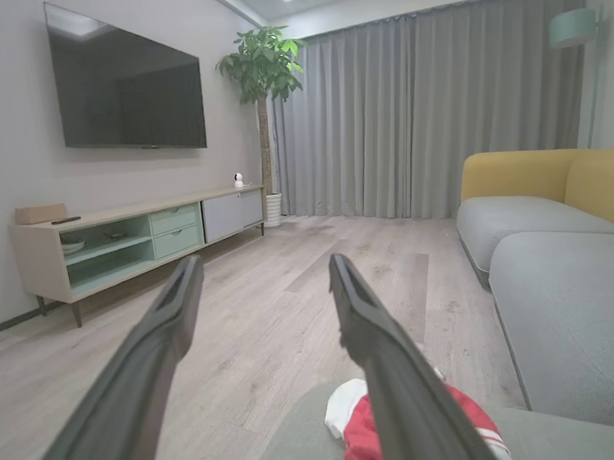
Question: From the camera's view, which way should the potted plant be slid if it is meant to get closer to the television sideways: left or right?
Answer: left

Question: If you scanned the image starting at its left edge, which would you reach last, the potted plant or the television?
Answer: the potted plant

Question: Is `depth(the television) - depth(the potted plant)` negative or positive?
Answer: negative

